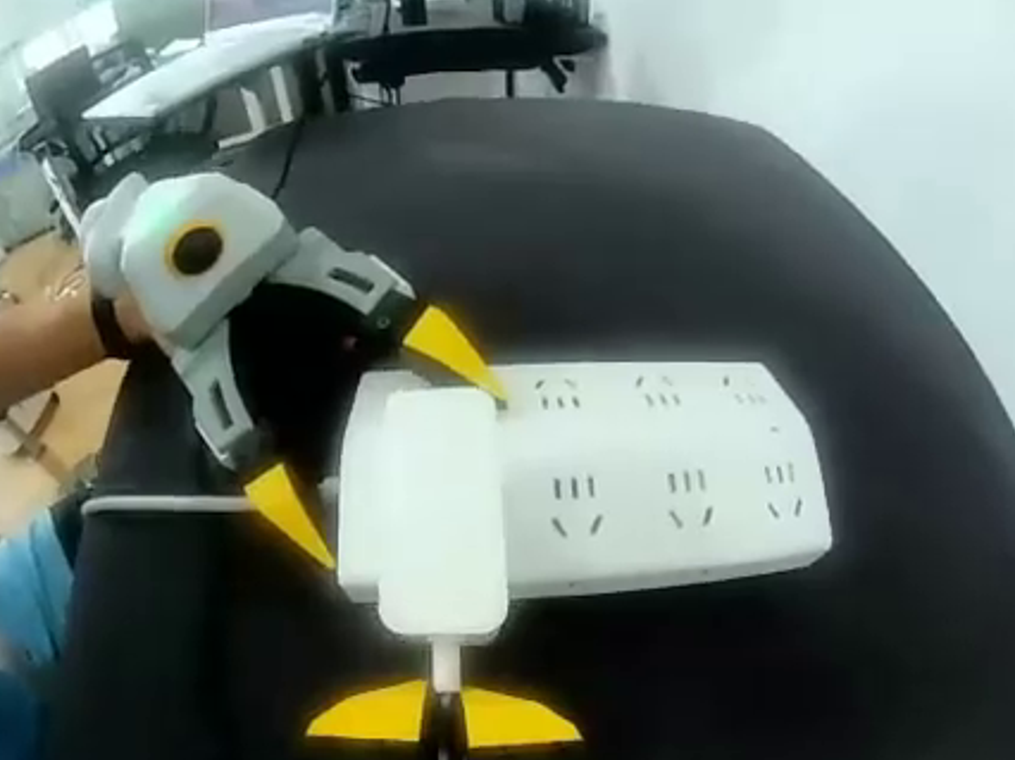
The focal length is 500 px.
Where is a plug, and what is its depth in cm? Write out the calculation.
Position in the image: (425, 506)
Edges: (378, 518), (504, 515)
Span in the image = √((504 - 378)² + (518 - 515)²) = 126 px
Actual span ≈ 2.8 cm
Depth = focal length · actual span / span in the image = 500 · 2.8 / 126 = 11.1 cm
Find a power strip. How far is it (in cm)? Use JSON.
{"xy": [656, 477], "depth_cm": 17.9}
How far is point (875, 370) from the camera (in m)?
0.245
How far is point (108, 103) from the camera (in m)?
0.460
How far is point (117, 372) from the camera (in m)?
1.415
